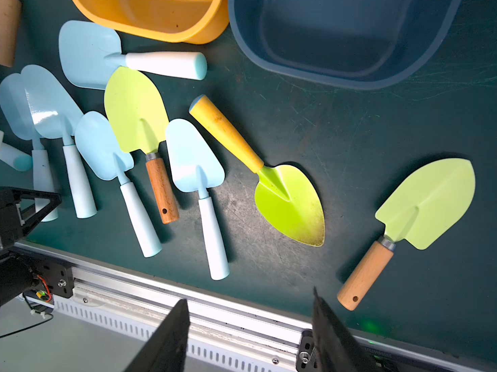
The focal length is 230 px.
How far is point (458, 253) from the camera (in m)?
0.256
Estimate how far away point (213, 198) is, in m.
0.309
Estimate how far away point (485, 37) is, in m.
0.203
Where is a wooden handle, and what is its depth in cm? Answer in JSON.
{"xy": [373, 263], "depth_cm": 26.2}
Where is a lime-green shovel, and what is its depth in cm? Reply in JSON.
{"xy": [429, 201], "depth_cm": 24.7}
